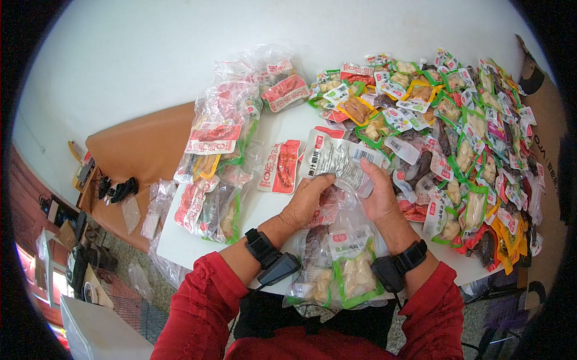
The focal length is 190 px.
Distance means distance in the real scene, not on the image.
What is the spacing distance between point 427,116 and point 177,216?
619 millimetres

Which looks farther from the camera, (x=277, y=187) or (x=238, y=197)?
(x=277, y=187)

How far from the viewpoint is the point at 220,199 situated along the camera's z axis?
334mm

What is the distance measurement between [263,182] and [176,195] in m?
0.231

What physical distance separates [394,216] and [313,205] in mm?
135

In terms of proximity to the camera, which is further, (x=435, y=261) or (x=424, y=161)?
(x=424, y=161)

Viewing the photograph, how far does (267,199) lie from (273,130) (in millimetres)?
196

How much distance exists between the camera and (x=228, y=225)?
34.1 centimetres

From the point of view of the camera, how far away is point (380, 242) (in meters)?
0.303

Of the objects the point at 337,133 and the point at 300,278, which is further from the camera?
the point at 337,133

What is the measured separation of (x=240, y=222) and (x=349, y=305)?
255 mm

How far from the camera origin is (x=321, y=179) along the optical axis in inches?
10.59

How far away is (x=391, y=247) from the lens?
0.265 m

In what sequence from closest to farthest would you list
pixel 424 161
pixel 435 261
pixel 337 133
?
1. pixel 435 261
2. pixel 424 161
3. pixel 337 133

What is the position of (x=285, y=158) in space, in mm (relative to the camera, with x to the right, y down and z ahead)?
(-14, -47, 404)

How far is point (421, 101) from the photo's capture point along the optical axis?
1.092 ft

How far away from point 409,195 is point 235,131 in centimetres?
38.6

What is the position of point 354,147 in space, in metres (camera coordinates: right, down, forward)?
(0.105, -0.055, 0.291)

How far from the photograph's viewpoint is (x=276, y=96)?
1.583 feet

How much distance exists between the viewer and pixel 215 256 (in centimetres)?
26.4

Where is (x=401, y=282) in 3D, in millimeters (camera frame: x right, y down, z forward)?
(182, 169, 229)

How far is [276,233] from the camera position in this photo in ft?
0.912

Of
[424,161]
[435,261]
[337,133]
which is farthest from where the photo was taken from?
[337,133]
